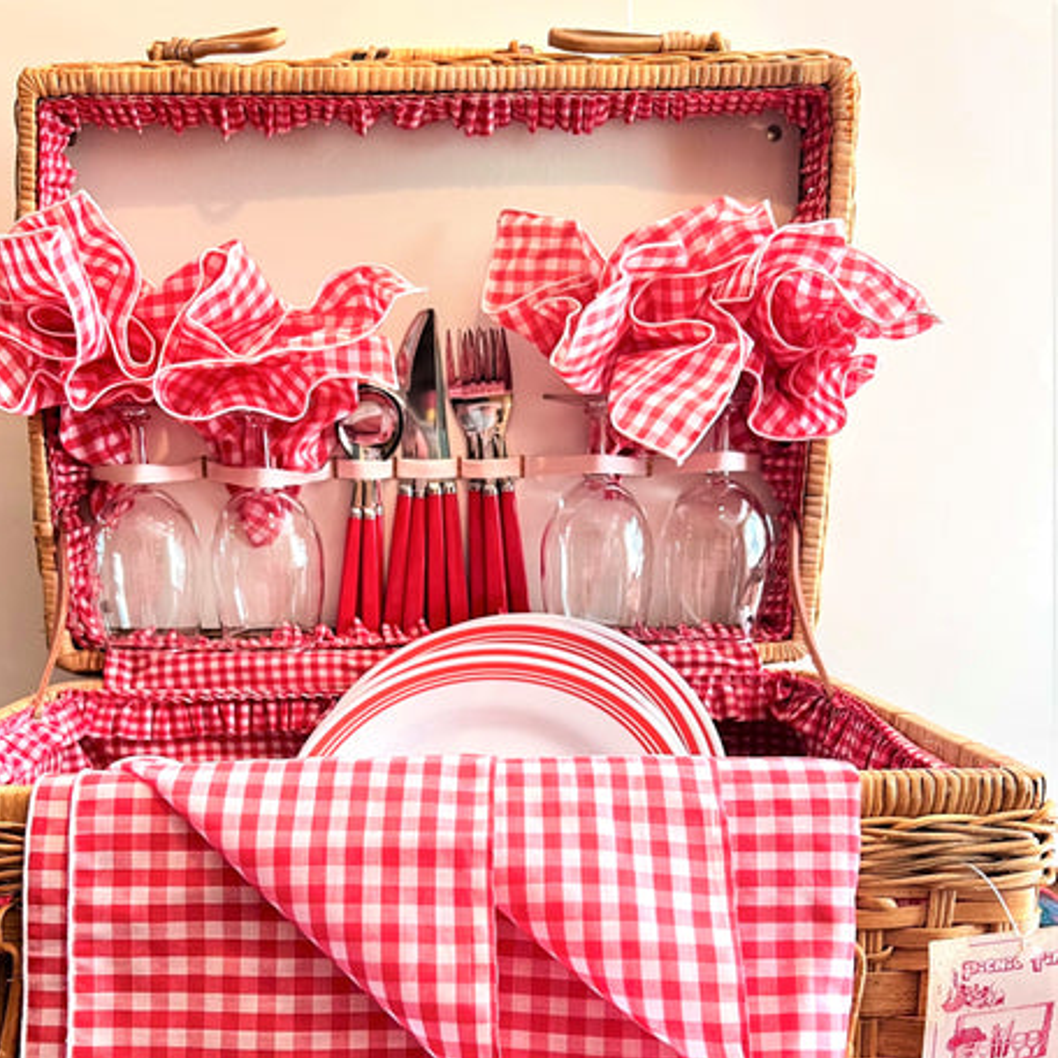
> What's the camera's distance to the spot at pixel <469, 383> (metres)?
around 0.95 metres
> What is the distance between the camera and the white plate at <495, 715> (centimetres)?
around 88 centimetres
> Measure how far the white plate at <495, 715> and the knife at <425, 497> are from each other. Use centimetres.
around 15 centimetres
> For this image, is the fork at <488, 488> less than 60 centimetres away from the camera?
nope
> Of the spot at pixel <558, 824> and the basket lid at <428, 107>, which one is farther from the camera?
the basket lid at <428, 107>
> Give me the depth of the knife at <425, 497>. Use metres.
around 0.96 metres
